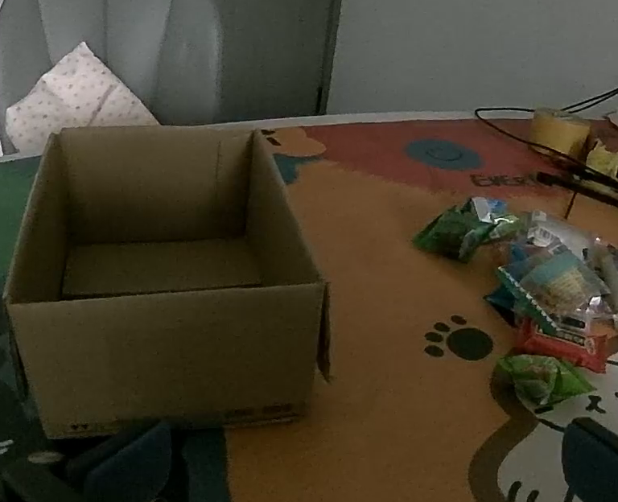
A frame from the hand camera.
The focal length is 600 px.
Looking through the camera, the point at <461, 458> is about thirteen inches away.
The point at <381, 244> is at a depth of twenty inches.
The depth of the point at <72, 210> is seventeen inches.
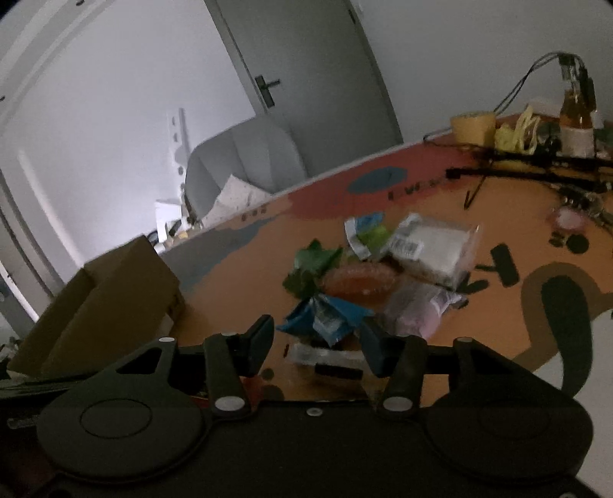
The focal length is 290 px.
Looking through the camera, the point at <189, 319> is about twelve inches away.
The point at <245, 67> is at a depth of sixty-one inches.
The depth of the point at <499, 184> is eleven inches.
